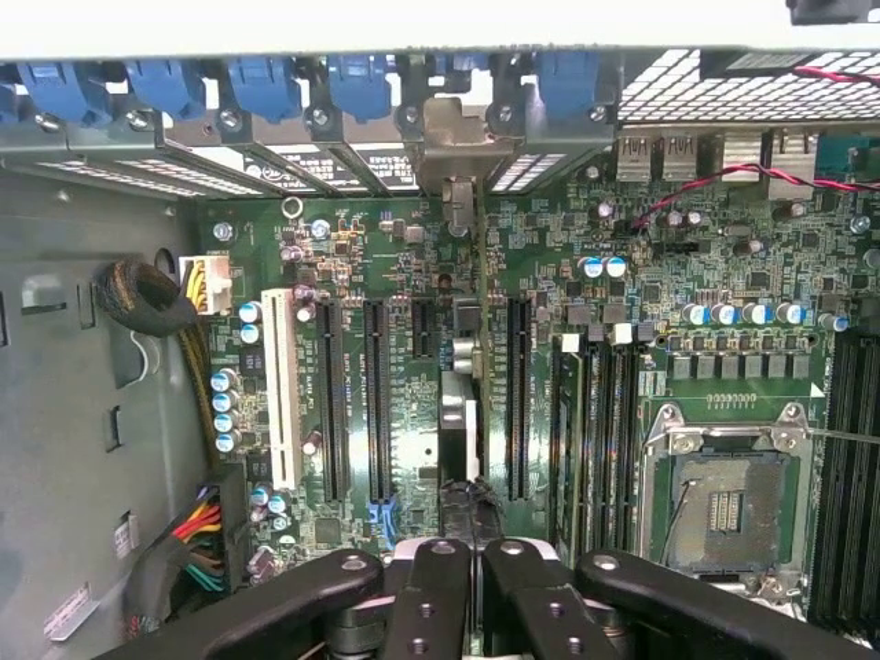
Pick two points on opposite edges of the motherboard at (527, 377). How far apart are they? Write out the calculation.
Physical size ≈ 27.3 cm
Edge pixels: (212, 354), (828, 399)
Size in pixels = √((828 - 212)² + (399 - 354)²) = 618 px
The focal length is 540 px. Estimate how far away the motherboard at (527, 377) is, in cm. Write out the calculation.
Distance from the camera = focal length × physical size / size in pixels = 540 × 27.3 / 618 = 23.9 cm
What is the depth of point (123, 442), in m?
0.19
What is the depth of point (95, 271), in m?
0.17
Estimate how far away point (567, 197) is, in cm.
22.7
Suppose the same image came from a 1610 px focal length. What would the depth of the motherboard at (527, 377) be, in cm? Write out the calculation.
Distance from the camera = focal length × physical size / size in pixels = 1610 × 27.3 / 618 = 71.1 cm
